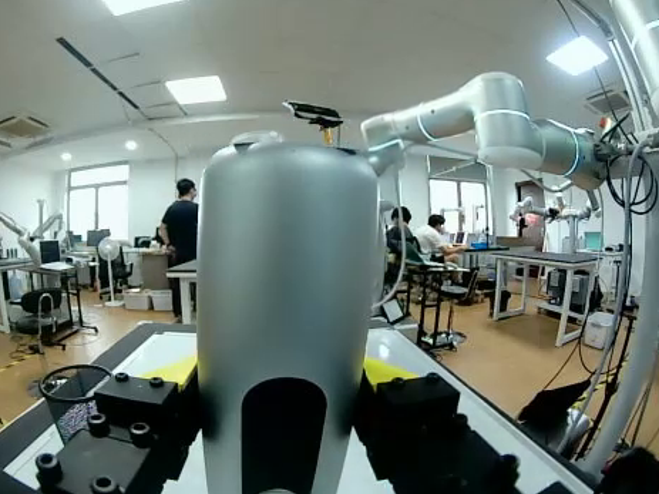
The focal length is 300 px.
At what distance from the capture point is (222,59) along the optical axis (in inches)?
90.34

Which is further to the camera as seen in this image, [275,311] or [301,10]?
[301,10]

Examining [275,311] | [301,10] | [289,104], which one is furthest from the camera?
[301,10]

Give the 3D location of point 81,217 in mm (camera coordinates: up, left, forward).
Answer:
(634, 4971, 4571)

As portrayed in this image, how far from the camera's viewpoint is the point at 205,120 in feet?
11.633

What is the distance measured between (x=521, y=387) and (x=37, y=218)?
7535mm

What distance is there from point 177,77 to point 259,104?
1.257 metres

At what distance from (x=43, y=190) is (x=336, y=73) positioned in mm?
6018

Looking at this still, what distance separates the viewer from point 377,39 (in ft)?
7.057

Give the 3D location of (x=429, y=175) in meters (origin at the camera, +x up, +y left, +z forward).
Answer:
(1.345, -1.942, 5.464)

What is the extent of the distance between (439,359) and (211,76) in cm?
339.6

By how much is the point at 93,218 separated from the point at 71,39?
4.468 m

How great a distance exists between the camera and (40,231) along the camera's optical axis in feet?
7.403

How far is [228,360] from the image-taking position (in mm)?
74

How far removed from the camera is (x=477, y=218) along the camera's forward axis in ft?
15.469

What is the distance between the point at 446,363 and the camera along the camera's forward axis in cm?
210.7

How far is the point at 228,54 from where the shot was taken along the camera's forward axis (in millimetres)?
2236

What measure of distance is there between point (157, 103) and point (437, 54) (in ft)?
10.492

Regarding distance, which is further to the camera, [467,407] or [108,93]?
[108,93]

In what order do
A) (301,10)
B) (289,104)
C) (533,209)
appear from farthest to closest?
1. (533,209)
2. (301,10)
3. (289,104)

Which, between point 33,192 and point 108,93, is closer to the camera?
point 108,93

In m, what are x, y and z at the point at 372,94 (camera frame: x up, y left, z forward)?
(1.868, -0.585, 3.372)

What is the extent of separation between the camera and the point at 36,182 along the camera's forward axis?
3.730m
